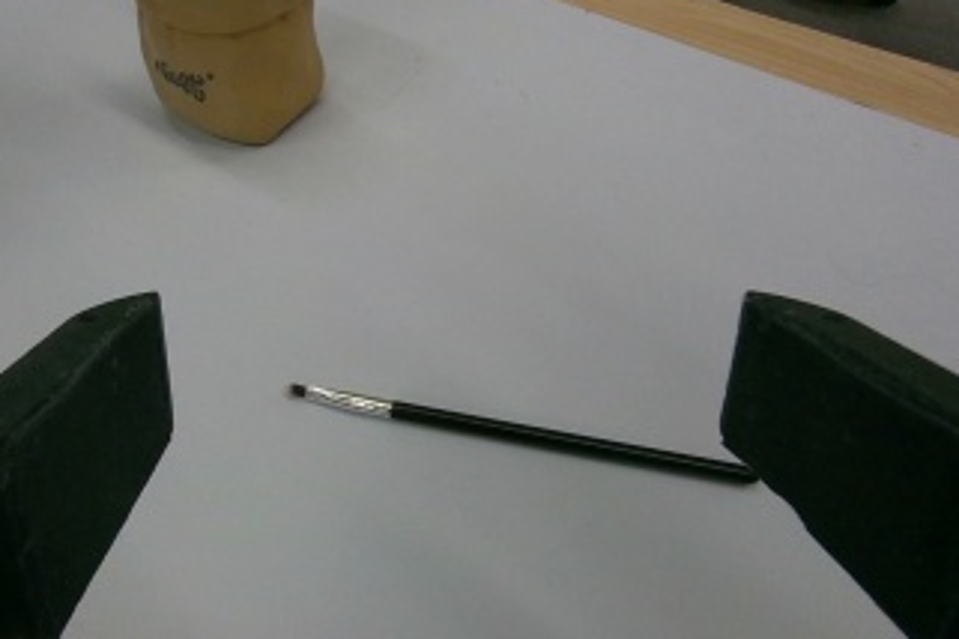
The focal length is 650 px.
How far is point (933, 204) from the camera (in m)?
0.267
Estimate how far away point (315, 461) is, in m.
0.207
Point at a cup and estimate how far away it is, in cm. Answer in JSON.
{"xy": [225, 37], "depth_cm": 26.3}
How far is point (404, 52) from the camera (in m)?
0.352
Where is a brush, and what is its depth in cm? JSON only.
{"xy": [518, 428], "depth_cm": 20.8}
